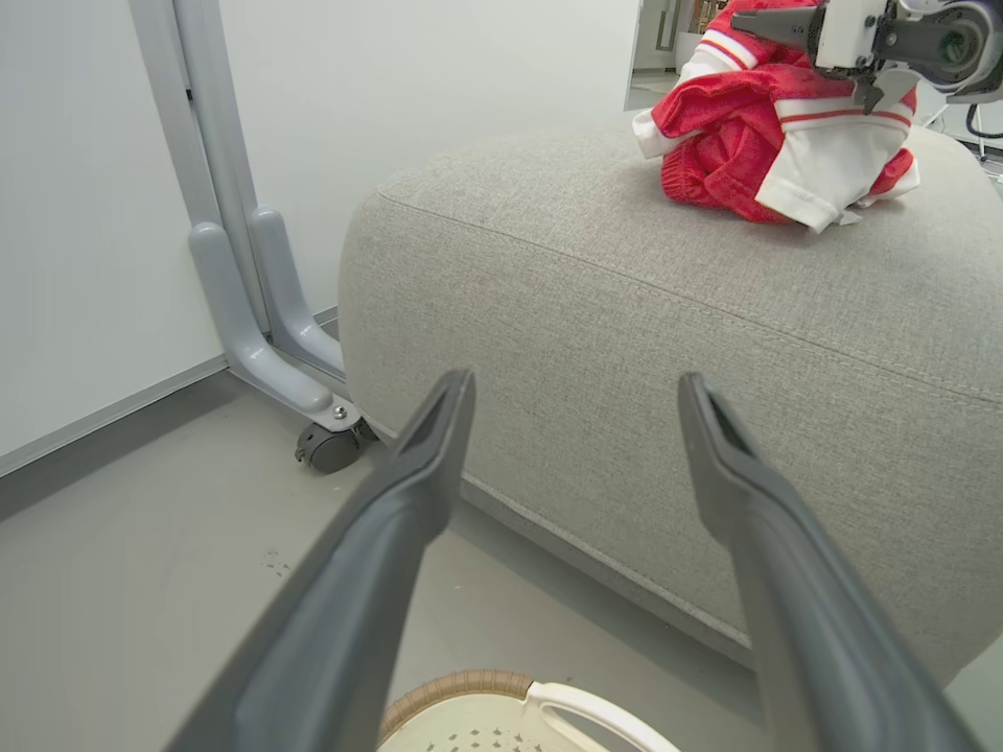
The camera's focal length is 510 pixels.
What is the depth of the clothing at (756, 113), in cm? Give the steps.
Physical size ≈ 14.9 cm
Opposite edges: (691, 56), (860, 206)
Apparent size = √((860 - 691)² + (206 - 56)²) = 226 px
Depth = focal length × physical size / apparent size = 510 × 14.9 / 226 = 33.6 cm
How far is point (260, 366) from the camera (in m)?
0.639
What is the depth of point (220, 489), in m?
0.584
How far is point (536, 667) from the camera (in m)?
0.463
